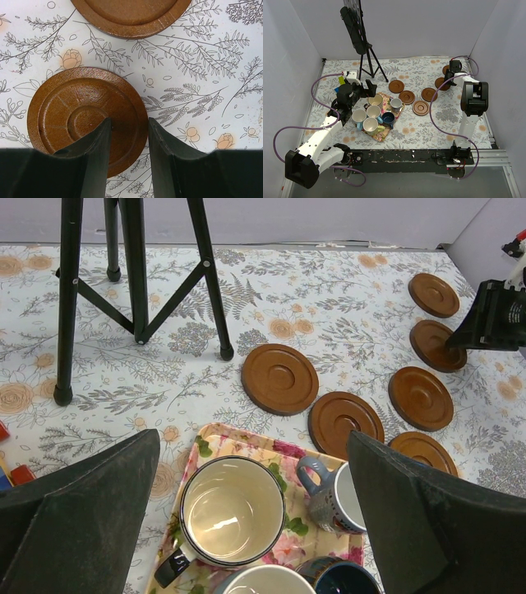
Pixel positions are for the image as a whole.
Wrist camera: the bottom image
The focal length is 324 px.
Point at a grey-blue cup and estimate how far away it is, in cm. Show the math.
Location: (332, 498)
Endpoints: (320, 461), (340, 533)
Size in the image = √((340 - 320)² + (533 - 461)²) = 75 px
True size ≈ 7.2 cm
Distance = focal length · true size / size in the image = 324 · 7.2 / 75 = 31.1 cm
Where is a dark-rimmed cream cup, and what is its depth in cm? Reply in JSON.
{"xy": [231, 510], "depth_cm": 34.5}
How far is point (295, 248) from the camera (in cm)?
60.9
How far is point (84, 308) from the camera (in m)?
0.425
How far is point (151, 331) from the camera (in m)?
0.387
